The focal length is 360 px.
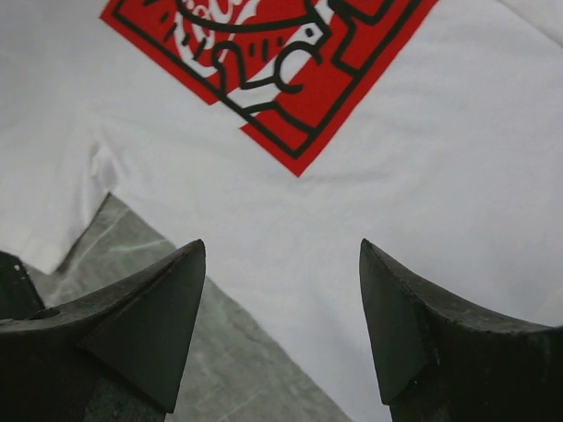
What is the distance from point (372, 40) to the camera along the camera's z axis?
27.7 centimetres

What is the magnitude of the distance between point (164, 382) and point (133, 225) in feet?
0.879

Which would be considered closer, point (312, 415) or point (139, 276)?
point (139, 276)

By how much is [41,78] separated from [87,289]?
0.720ft

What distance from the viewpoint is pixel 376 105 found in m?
0.278

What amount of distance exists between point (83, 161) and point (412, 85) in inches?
12.14

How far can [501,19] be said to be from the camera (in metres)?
0.249

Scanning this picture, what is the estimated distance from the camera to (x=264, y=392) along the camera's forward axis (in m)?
0.315

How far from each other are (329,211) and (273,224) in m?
0.048

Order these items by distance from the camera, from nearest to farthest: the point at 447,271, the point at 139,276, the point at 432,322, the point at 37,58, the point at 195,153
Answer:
the point at 432,322
the point at 139,276
the point at 447,271
the point at 195,153
the point at 37,58

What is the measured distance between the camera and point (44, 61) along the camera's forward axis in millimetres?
371

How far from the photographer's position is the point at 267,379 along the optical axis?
0.314 meters

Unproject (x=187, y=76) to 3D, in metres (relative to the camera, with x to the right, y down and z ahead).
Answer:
(-0.084, -0.121, 0.325)

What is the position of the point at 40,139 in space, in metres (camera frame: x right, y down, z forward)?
(-0.246, -0.073, 0.374)

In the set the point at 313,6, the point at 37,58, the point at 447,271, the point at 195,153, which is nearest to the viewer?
the point at 447,271

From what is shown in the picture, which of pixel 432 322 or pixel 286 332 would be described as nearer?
pixel 432 322

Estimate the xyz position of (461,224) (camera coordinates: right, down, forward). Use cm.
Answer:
(13.3, 1.0, 26.2)

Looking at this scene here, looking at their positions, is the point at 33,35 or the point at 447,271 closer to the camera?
the point at 447,271

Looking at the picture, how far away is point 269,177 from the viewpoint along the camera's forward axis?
305mm

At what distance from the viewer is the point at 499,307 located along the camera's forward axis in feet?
0.842

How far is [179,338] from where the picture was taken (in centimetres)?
11.9

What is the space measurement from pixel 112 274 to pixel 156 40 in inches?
8.91

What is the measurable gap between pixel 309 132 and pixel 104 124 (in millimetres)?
201
